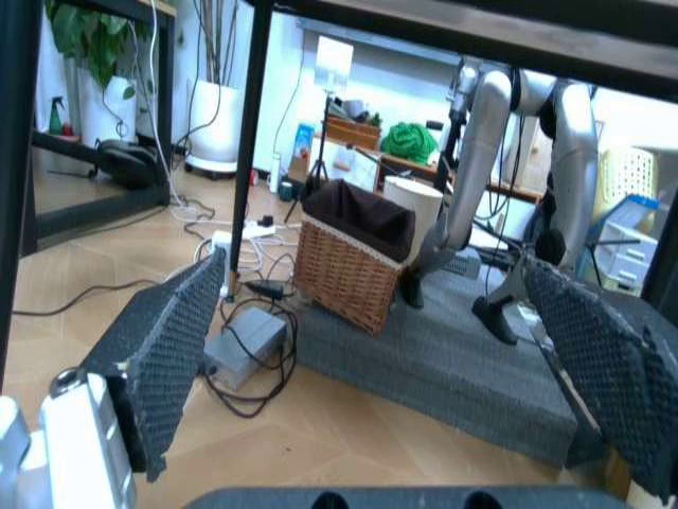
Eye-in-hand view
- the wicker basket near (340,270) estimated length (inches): 11.5
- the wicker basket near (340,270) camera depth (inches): 38.7
